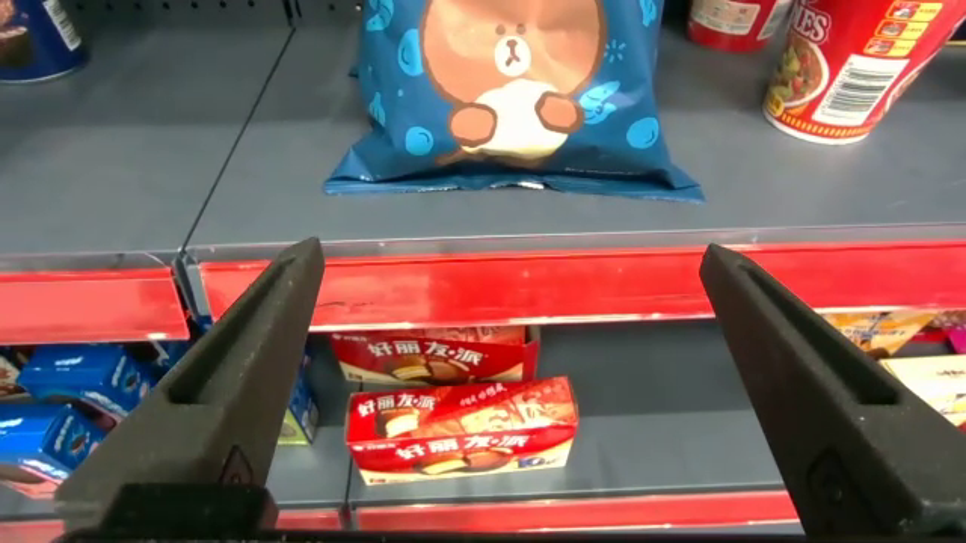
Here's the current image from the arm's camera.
wondering how long the red box seen at [427, 435] is
(Unit: metres) Roughly is fine. Digits only. Answer: 0.23
